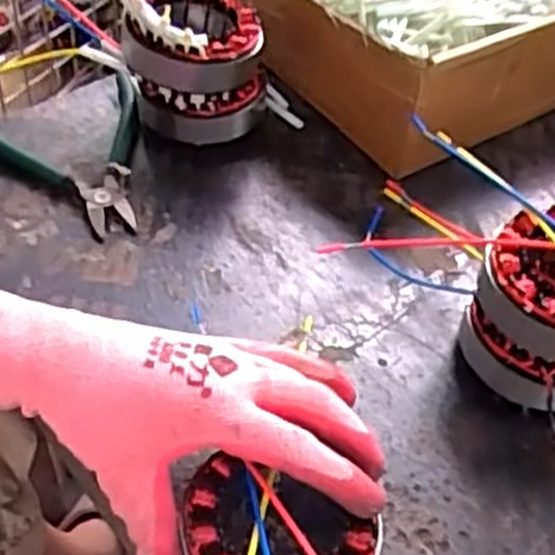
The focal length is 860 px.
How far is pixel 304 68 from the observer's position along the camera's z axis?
606mm

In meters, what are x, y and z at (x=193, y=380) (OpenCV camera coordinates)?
(-0.035, 0.043, 0.355)

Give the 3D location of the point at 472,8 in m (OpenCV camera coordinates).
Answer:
(0.124, -0.171, 0.558)

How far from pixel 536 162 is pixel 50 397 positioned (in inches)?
15.63

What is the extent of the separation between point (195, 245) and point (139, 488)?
0.656 ft

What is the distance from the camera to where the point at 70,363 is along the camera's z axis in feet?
1.150

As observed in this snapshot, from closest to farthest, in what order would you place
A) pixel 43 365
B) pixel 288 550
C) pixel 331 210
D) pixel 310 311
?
pixel 43 365
pixel 288 550
pixel 310 311
pixel 331 210

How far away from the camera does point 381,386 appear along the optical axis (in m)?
0.465

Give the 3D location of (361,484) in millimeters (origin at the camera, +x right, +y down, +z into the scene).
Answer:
(35, 87, 357)

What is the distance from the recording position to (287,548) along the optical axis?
399 millimetres

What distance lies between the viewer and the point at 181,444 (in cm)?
35.5

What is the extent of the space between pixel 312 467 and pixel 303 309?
158 mm

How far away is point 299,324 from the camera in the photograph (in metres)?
0.487

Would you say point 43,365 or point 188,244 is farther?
point 188,244

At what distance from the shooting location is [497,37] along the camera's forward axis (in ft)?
1.779

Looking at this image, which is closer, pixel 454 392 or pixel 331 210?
pixel 454 392

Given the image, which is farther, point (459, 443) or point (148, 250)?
point (148, 250)

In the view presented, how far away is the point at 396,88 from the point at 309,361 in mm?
206

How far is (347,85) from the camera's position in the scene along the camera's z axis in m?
0.573

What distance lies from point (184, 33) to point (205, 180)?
0.322ft

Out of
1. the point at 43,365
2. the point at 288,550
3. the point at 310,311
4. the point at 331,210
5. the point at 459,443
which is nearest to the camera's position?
the point at 43,365

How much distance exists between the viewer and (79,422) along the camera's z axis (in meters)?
0.355

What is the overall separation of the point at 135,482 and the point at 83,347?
0.061 meters
